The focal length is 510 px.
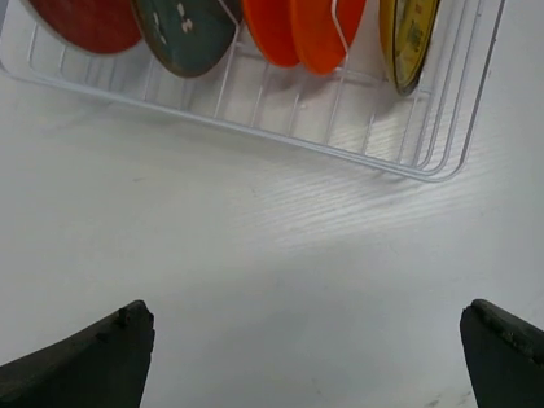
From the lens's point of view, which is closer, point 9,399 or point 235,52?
point 9,399

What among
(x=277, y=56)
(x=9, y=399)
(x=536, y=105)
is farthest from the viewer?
(x=536, y=105)

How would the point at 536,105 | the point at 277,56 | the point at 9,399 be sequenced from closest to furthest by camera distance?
the point at 9,399
the point at 277,56
the point at 536,105

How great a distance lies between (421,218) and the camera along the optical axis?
0.414 meters

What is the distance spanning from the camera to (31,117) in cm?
44.8

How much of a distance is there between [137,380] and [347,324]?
0.996ft

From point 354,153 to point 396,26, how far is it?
0.125 meters

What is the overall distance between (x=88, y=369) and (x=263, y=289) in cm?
32.2

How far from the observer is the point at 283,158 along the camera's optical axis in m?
0.427

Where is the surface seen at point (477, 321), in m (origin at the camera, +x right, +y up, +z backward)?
(0.054, -0.031, -0.128)

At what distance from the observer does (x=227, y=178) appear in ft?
1.413

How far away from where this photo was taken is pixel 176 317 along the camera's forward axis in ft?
1.413

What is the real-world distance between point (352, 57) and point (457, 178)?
0.433 feet

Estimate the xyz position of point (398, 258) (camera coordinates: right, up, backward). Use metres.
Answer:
(0.105, -0.045, -0.415)

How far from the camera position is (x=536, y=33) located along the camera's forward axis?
0.410 metres

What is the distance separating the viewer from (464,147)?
0.412 meters

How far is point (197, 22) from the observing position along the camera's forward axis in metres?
0.330

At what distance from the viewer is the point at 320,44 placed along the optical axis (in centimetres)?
33.7

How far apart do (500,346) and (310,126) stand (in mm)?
328

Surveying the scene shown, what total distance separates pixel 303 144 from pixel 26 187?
23.7 cm

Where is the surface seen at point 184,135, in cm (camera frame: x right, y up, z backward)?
(-7.2, 5.7, -43.5)

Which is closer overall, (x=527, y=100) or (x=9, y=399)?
(x=9, y=399)
